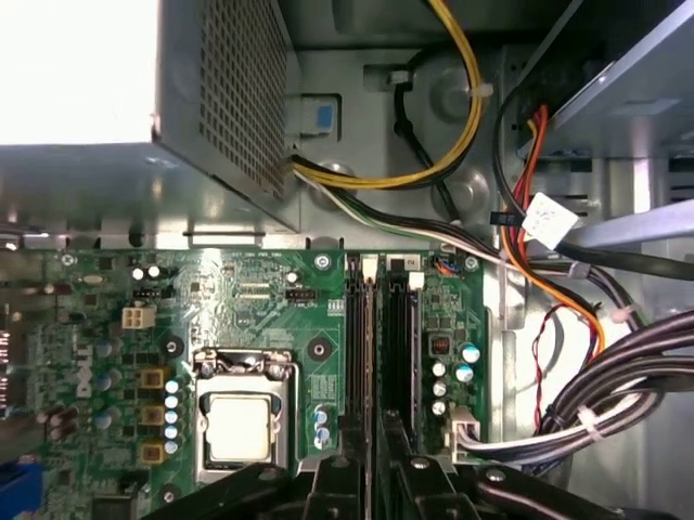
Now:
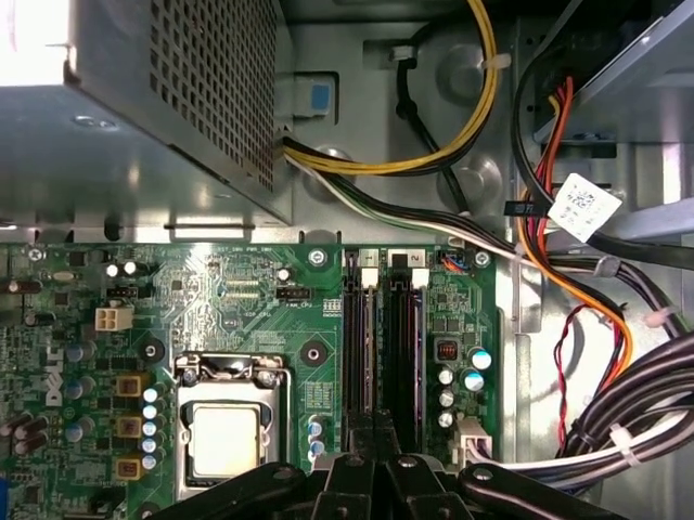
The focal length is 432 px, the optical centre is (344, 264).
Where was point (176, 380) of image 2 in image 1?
[194, 373]
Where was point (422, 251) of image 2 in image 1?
[417, 256]
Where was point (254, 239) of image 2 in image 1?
[265, 246]
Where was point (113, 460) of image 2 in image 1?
[138, 446]
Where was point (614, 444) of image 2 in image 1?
[581, 423]
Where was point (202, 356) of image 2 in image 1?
[218, 352]
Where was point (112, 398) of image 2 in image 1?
[136, 389]
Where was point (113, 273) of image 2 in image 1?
[138, 276]
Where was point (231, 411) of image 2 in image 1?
[245, 401]
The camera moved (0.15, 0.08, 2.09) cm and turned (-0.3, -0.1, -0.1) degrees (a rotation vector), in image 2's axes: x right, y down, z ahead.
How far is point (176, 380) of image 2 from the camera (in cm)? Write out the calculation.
Same point in image 1: (194, 373)
Lens distortion: small
With the camera's turn undone = (194, 373) rotated by (0.3, 0.1, 0.1) degrees = (195, 370)
Shift in x = 195 - 176 = 19 px
Pixels from centre = 195 - 344 = -149 px
Depth = (focal length * move right - pixels from centre * move ahead) / shift = (432 * 0.15 - (-149) * 2.09) / 19 = (64.8 - (-311.41)) / 19 = 376.21 / 19 = 19.8 cm
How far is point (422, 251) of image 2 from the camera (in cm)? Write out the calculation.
Same point in image 1: (417, 256)
Lens distortion: small
With the camera's turn undone = (417, 256) rotated by (0.3, 0.1, 0.1) degrees = (418, 254)
Shift in x = 418 - 422 = -4 px, too small to triangulate
Depth by eye ~ 19.0 cm
